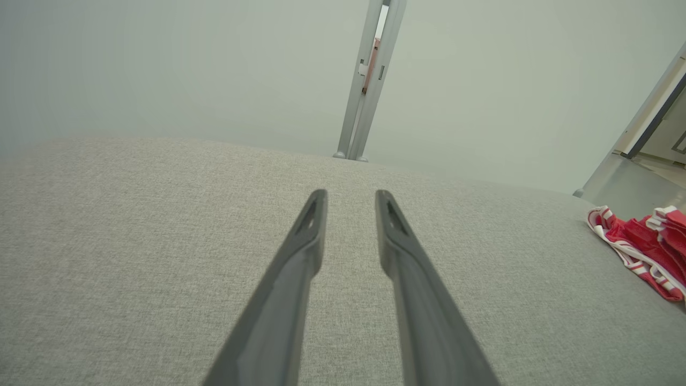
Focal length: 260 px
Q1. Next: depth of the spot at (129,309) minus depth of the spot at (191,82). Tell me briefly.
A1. Estimated -46.2 cm.

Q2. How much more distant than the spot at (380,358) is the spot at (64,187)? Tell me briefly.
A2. 7.1 cm farther.

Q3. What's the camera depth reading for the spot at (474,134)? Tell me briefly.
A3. Estimated at 81.2 cm.

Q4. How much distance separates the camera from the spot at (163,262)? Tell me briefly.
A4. 20.7 cm.

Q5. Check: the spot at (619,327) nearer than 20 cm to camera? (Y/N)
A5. N

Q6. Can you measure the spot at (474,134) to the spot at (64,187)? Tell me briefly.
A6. About 90.6 cm.

